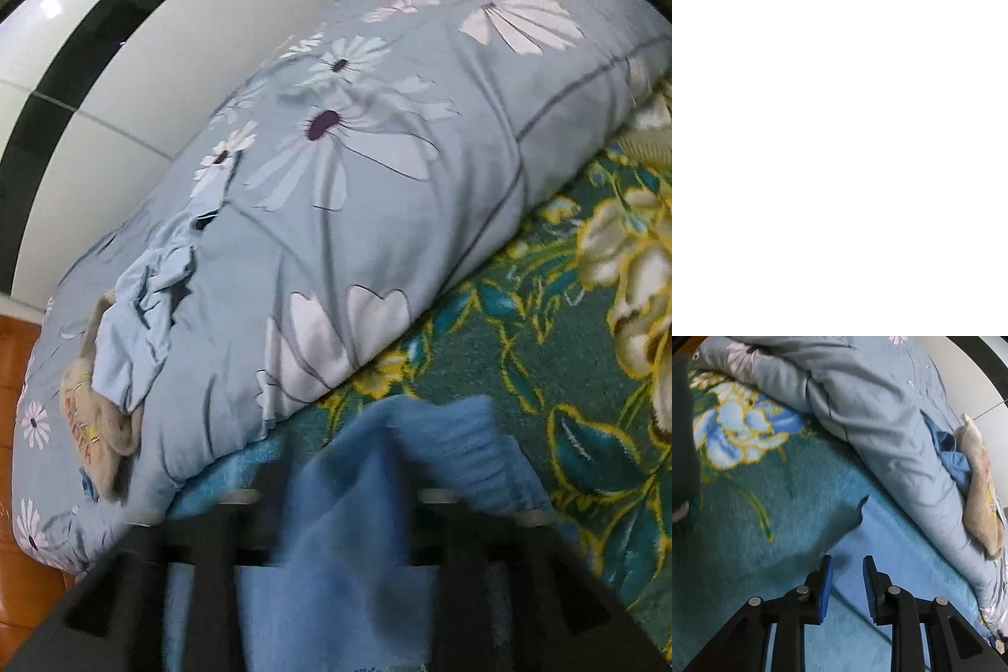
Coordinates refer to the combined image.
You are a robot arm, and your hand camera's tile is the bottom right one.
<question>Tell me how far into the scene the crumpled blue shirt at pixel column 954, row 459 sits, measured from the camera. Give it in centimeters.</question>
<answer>22.9</answer>
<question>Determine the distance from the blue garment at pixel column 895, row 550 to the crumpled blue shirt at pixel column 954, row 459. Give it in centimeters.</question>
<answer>20.7</answer>
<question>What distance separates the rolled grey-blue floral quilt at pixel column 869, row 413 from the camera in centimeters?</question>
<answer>15.6</answer>
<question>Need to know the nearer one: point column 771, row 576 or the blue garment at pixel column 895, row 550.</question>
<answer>point column 771, row 576</answer>
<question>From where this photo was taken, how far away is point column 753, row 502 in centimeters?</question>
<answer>13.4</answer>
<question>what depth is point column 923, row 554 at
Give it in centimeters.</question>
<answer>20.6</answer>
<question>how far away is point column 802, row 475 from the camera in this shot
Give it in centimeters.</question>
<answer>16.5</answer>
